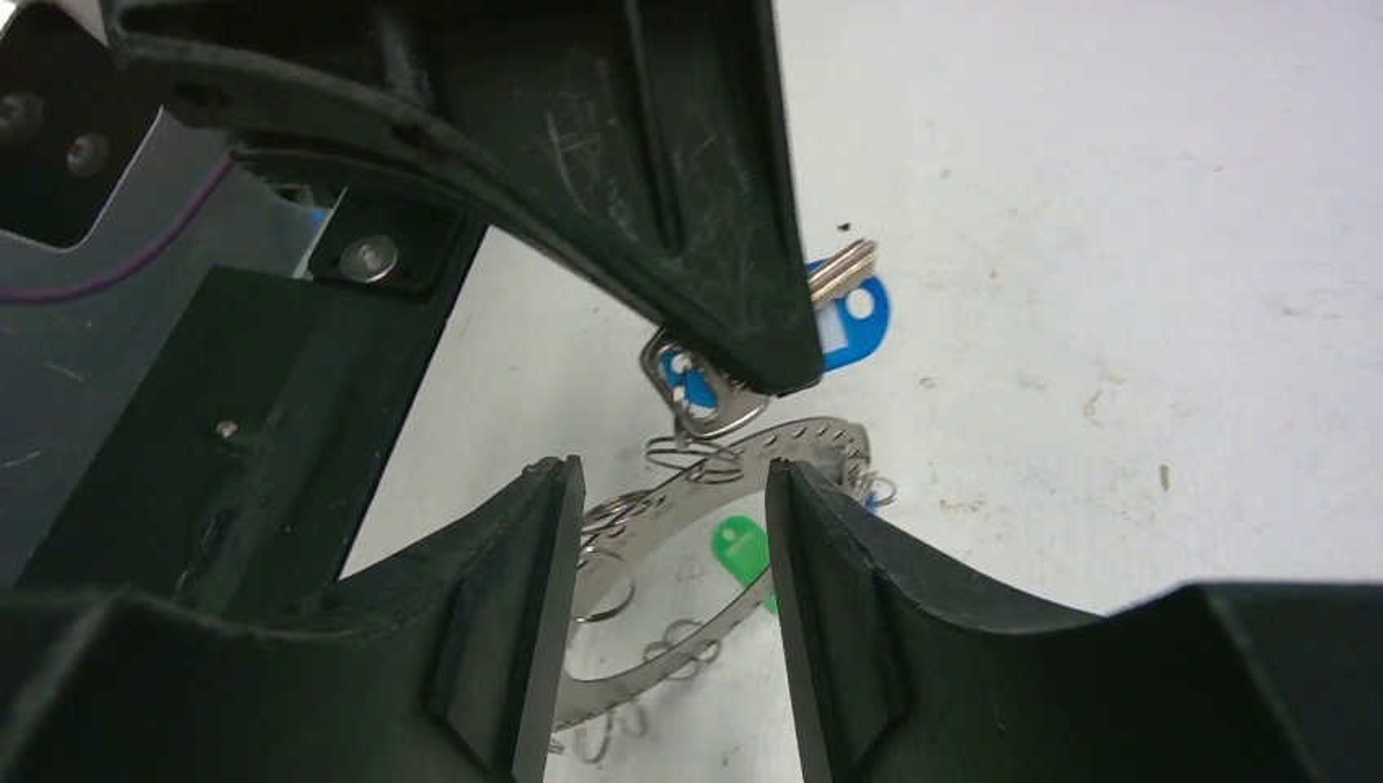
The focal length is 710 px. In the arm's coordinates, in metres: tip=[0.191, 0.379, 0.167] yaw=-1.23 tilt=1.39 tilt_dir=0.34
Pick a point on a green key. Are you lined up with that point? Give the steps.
Green key: at (736, 539)
Spot straight below the gripper: (673, 505)
Gap right in the picture: about 0.024 m
Gap up in the picture: about 0.037 m, ignoring height (the point only appears below the landing spot because of the viewpoint)
Picture right, in the arm's axes = (cos(yaw), sin(yaw)) = (cos(-1.23), sin(-1.23)) = (0.334, -0.942)
Picture up, in the arm's axes = (-sin(yaw), cos(yaw)) = (0.942, 0.334)
Move = gap right * picture right + gap up * picture up = 0.024 * (0.334, -0.942) + 0.037 * (0.942, 0.334) = (0.043, -0.010) m
New position = tip + move = (0.191, 0.379) + (0.043, -0.010) = (0.234, 0.369) m
Distance to move = sqrt(0.043^2 + (-0.010)^2) = 0.044 m
Lined up (within 0.02 m)? 0.044 >= 0.02, so no
